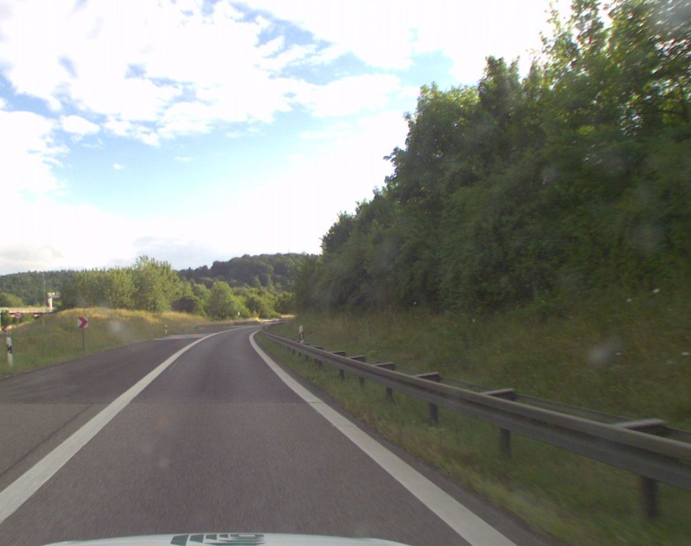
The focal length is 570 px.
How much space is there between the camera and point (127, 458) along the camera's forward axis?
18.9ft

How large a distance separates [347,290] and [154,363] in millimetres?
17366

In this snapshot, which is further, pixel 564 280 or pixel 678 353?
pixel 564 280

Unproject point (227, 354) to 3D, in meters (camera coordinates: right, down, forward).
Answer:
(-5.17, 3.46, 23.85)

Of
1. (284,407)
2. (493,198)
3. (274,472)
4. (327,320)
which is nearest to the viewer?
(274,472)

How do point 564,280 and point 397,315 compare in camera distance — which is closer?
point 564,280

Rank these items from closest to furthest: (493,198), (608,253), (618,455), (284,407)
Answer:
1. (618,455)
2. (284,407)
3. (608,253)
4. (493,198)

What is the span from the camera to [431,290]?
884 inches

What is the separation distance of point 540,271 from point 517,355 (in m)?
4.36

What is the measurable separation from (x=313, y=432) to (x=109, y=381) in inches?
301

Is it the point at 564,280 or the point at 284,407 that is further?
the point at 564,280

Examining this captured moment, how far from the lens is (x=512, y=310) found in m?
16.6

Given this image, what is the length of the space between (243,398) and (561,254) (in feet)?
32.5

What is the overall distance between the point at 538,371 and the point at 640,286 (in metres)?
3.47

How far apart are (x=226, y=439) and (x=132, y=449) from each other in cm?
126

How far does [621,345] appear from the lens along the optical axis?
11.7m

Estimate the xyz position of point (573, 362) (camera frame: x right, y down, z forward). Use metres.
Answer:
(3.92, 1.65, 11.54)

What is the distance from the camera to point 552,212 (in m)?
17.6

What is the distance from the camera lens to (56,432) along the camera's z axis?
7.06 metres

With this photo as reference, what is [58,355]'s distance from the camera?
21.2 metres

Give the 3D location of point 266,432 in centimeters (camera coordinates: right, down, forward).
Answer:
(-109, 212, 752)

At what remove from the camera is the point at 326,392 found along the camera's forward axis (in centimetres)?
1190

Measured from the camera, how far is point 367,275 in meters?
33.2
